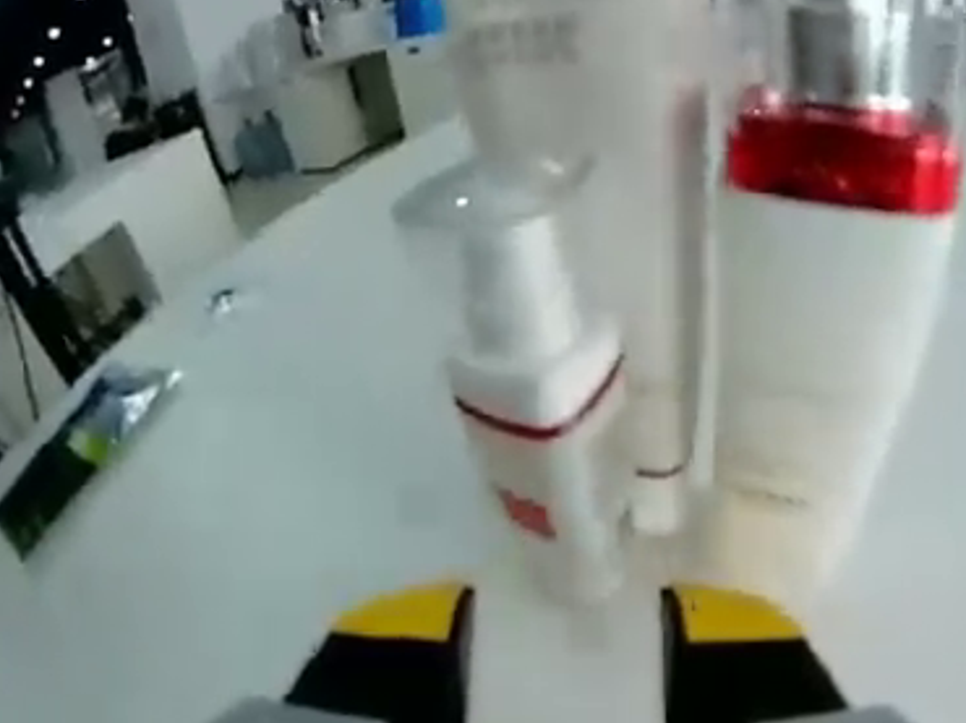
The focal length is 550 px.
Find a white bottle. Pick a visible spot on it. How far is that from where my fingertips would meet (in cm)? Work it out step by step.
Where the fingertips would meet: at (607, 568), depth ≈ 12.8 cm
White bottle: at (533, 358), depth ≈ 9.5 cm
Forward = object depth − fingertip depth = 9.5 − 12.8 = -3.3 cm
Right of the fingertips ≈ -1.6 cm
Down from the fingertips ≈ -5.3 cm
Straight-line distance = √(forward² + right² + down²) = √((-3.3)² + (-1.6)² + (-5.3)²) = 6.4 cm
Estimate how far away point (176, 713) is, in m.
0.119
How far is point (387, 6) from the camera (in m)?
2.569
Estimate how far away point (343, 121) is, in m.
3.284
